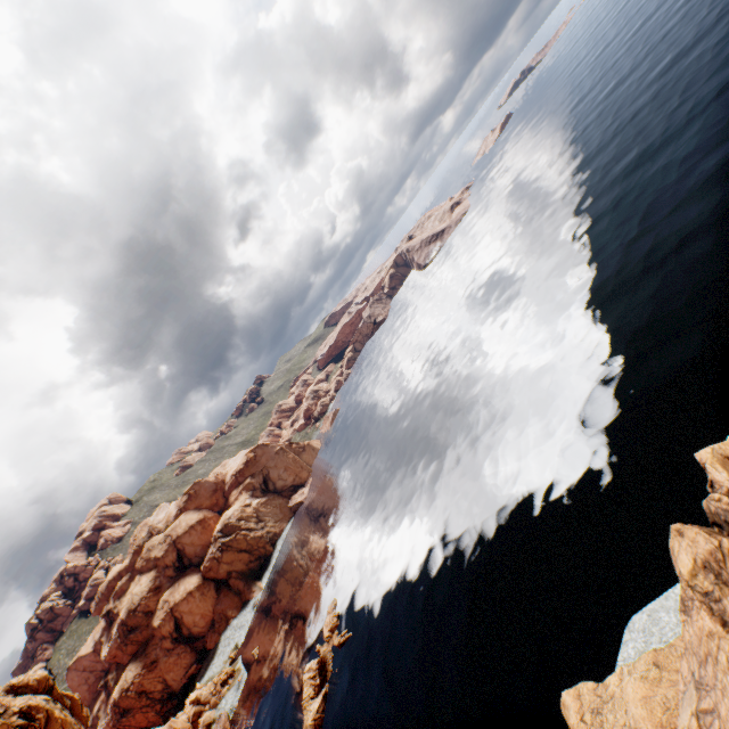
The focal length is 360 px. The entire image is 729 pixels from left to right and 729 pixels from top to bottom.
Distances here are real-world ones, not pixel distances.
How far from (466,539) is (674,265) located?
35899mm

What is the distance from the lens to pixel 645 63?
7575 centimetres

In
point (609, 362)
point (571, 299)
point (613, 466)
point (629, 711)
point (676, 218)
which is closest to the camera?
point (629, 711)

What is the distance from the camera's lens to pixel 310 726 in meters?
41.7

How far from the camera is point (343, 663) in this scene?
45562mm

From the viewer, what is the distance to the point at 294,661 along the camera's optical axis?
56.0 m

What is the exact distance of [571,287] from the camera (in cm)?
5100

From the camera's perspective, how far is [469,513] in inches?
1651

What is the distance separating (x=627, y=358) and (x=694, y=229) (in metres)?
16.1

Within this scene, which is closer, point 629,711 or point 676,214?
point 629,711

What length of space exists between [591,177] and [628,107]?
18662mm

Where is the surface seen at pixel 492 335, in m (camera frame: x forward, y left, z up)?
(62.97, -22.14, 5.02)

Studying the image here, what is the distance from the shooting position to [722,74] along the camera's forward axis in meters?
49.8

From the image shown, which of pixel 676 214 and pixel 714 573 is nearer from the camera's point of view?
pixel 714 573

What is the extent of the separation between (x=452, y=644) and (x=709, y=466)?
2987 centimetres

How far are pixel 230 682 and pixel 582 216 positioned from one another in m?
106

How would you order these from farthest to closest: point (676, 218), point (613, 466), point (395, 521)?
point (395, 521), point (676, 218), point (613, 466)

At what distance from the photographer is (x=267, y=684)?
59.2m

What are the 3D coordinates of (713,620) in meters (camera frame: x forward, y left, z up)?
(11.84, -11.34, -8.31)

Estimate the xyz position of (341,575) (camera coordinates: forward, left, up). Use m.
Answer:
(59.16, 3.79, -34.29)

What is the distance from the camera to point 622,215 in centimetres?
5053

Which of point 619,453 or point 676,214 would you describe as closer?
point 619,453

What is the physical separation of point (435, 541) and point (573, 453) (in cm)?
1962
